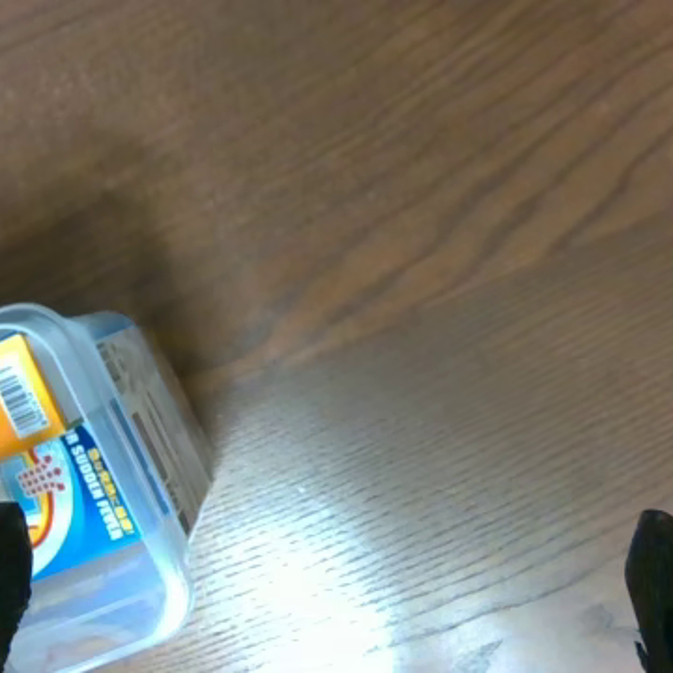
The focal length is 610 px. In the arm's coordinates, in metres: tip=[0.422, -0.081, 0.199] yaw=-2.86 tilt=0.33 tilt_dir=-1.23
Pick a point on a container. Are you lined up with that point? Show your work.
Container: pixel (135, 429)
Going straight down, the gripper lands at: (337, 361)
Gap right in the picture: about -0.078 m
Gap up in the picture: about -0.016 m
Picture right, in the arm's axes = (cos(yaw), sin(yaw)) = (cos(-2.86), sin(-2.86)) = (-0.961, -0.278)
Picture up, in the arm's axes = (-sin(yaw), cos(yaw)) = (0.278, -0.961)
Move = gap right * picture right + gap up * picture up = -0.078 * (-0.961, -0.278) + (-0.016) * (0.278, -0.961) = (0.071, 0.037) m
New position = tip + move = (0.422, -0.081) + (0.071, 0.037) = (0.493, -0.044) m
Distance to move = sqrt(0.071^2 + 0.037^2) = 0.080 m
Lined up (within 0.02 m)? 0.080 >= 0.02, so no
